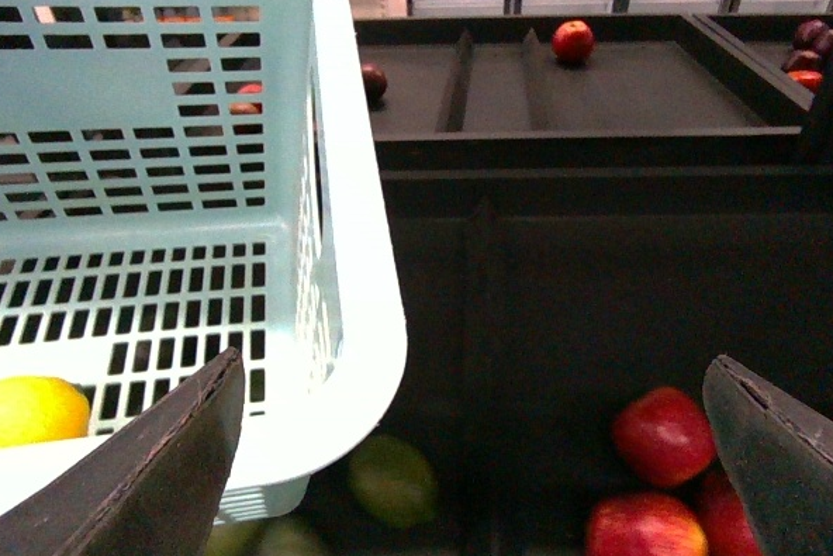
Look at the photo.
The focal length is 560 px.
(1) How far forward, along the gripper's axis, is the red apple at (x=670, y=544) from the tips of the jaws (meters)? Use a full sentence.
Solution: The along-axis distance from the fingertips to the red apple at (x=670, y=544) works out to 0.158 m.
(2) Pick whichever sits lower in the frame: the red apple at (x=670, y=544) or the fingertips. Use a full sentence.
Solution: The red apple at (x=670, y=544) is lower in the frame.
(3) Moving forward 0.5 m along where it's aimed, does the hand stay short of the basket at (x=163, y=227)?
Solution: No
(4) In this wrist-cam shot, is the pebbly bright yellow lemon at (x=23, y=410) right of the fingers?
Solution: No
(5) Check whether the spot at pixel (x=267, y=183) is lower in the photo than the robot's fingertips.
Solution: No.
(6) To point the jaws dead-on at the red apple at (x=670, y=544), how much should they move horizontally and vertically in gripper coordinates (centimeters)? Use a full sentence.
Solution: The alignment correction needed for the red apple at (x=670, y=544) in the gripper frame is 16.2 cm to the right and 30.6 cm down.
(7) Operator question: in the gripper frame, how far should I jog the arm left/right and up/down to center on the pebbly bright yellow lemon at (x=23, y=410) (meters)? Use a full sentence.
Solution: In the gripper's frame, pointing the fingers straight at the pebbly bright yellow lemon at (x=23, y=410) calls for a shift of 0.202 m to the left and 0.130 m down.
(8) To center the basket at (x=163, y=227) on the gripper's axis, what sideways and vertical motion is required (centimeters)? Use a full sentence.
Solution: The in-plane displacement from the gripper axis to the basket at (x=163, y=227) amounts to 20.0 cm to the left and 11.9 cm down.
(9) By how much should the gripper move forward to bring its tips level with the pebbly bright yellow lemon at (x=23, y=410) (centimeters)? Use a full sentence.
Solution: The approach depth from the fingertips to the pebbly bright yellow lemon at (x=23, y=410) is about 11.4 cm.
